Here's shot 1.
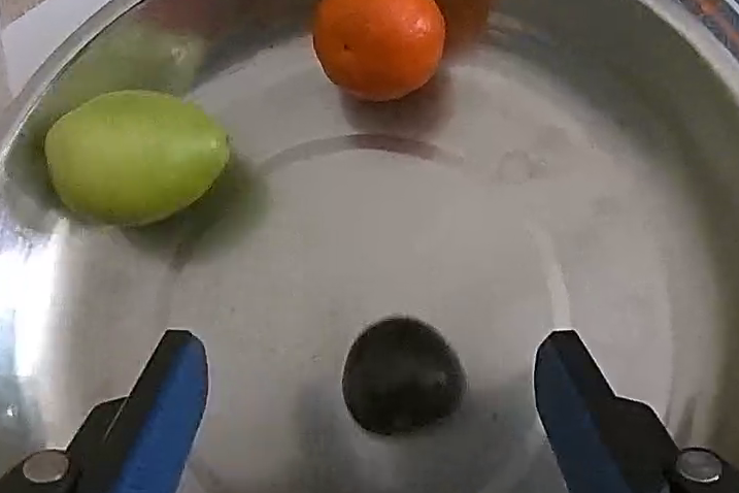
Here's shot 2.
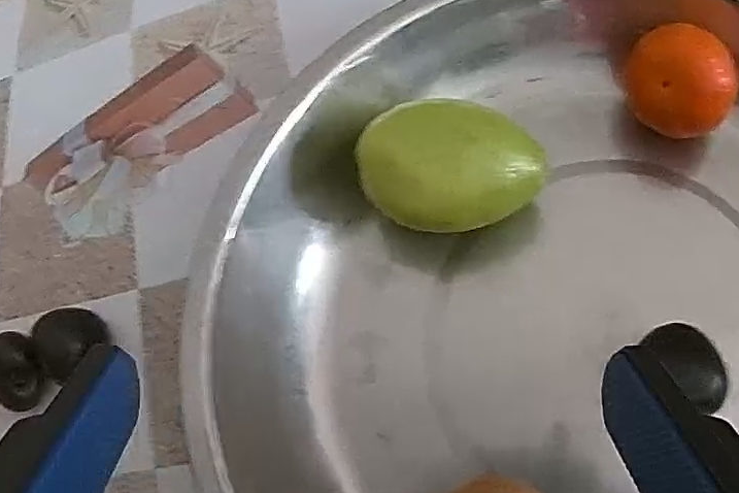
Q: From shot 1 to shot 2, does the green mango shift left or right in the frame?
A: right
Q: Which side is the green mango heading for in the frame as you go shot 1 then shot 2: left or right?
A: right
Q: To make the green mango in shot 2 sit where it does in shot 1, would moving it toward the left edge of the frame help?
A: yes
